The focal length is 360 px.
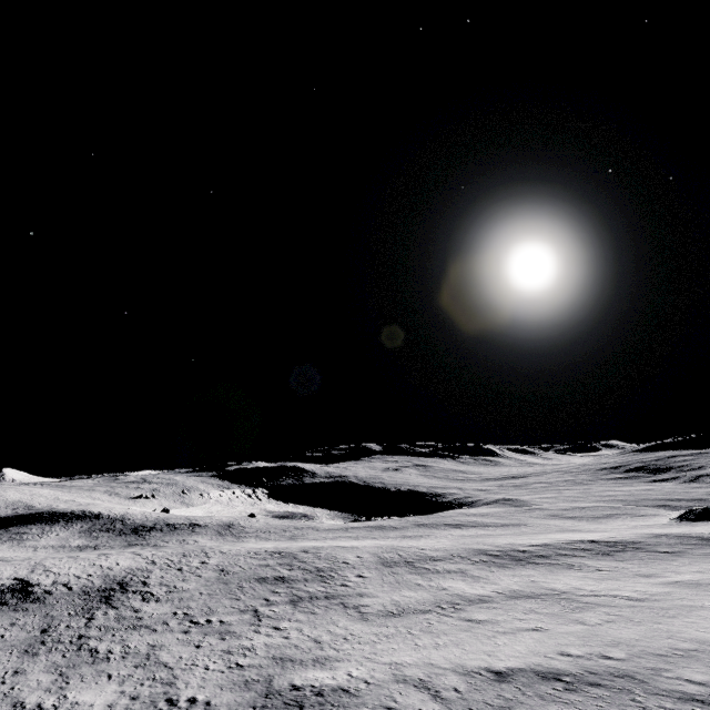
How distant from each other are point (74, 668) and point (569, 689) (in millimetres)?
25764

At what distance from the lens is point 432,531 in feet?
238

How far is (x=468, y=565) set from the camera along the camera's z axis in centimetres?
3744

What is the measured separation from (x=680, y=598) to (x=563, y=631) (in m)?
10.4

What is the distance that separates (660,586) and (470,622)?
16.0 metres

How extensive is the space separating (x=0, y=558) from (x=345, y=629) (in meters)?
72.2

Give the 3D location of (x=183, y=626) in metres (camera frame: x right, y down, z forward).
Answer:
(-12.30, 19.46, 25.47)

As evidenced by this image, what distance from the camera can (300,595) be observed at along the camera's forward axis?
3084 centimetres

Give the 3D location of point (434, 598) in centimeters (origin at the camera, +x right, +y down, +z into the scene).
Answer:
(624, 1915, 2792)

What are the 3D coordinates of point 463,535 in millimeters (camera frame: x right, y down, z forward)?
(19805, 33008, 65000)

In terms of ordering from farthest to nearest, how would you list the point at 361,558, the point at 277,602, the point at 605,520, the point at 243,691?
the point at 605,520, the point at 361,558, the point at 277,602, the point at 243,691

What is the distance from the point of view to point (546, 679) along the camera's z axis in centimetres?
1427

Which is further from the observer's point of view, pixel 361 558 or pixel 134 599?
pixel 361 558

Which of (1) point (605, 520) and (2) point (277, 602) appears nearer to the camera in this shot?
(2) point (277, 602)

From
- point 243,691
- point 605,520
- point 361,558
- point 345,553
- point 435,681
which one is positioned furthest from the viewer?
point 605,520

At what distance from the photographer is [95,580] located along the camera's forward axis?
35969 mm

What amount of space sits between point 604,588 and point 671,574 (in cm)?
791

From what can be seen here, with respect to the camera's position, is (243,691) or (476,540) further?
(476,540)

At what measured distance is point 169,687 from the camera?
17516 millimetres

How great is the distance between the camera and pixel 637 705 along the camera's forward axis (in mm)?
11969

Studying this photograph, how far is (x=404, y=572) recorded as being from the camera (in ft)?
118

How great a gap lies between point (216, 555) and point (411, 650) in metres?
35.5

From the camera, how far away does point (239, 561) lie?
4200 centimetres
